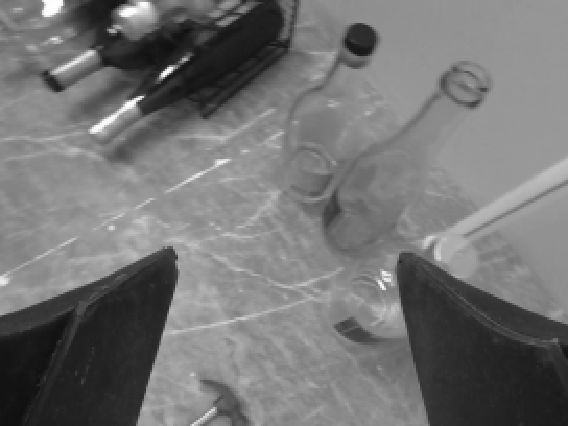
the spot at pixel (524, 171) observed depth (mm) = 476
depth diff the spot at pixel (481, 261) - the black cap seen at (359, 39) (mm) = 223
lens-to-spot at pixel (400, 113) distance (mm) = 608
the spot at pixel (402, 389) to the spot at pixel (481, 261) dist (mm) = 213
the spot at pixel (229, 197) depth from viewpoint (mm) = 519
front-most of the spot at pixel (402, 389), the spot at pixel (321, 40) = spot at pixel (402, 389)
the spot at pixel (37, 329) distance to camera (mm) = 75
